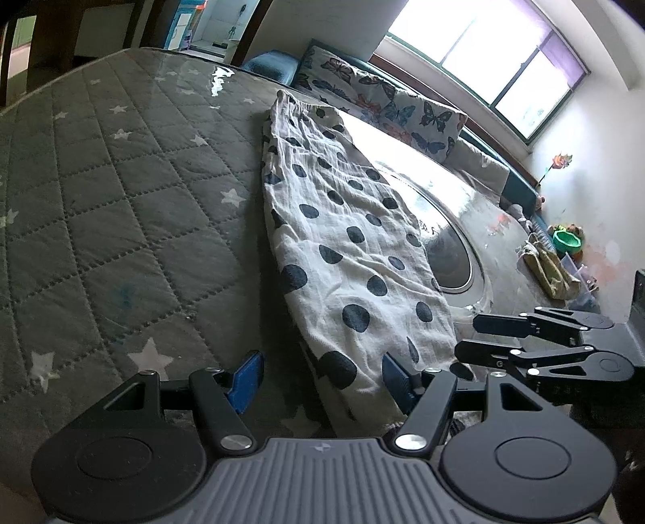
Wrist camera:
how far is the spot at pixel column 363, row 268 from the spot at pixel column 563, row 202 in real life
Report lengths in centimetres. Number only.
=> 287.9
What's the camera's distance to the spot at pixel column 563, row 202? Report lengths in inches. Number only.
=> 79.3
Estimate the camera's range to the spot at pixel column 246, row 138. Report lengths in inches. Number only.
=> 12.5
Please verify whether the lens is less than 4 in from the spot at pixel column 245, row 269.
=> Nope.
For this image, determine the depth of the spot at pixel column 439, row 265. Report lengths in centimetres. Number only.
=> 35.9
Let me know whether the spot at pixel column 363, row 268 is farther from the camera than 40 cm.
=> Nope.
